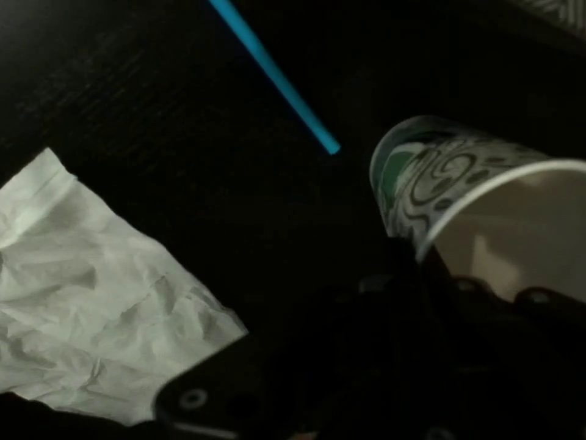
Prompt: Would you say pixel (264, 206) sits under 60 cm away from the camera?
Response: Yes.

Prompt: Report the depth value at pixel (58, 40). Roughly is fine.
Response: 21 cm.

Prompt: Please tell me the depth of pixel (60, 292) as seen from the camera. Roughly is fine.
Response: 26 cm.

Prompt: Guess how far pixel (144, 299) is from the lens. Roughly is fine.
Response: 27 cm.

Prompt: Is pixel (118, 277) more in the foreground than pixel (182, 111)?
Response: No.

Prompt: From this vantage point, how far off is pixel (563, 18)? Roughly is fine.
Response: 22 cm.

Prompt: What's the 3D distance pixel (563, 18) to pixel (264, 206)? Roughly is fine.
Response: 18 cm.

